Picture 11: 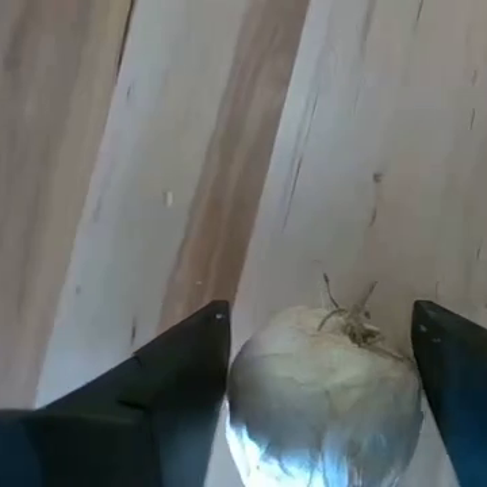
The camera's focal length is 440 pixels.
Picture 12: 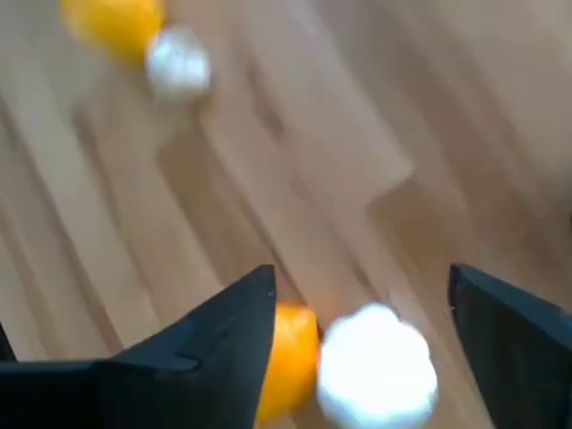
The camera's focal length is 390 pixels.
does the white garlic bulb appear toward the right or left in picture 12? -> Right.
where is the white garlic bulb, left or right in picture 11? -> Right.
